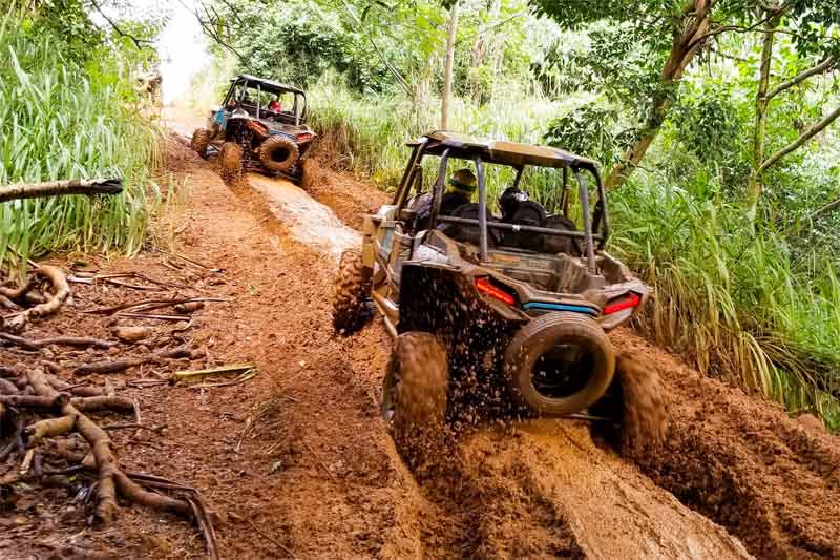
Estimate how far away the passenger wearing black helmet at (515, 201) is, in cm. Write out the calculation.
Edge pixels: (526, 192), (502, 220)
Actual span ~ 24.5 cm
Span in pixels = sqrt((526 - 502)**2 + (220 - 192)**2) = 37 px
Focal length ~ 680 px
Depth = focal length * actual span / span in pixels = 680 * 24.5 / 37 = 450.3 cm
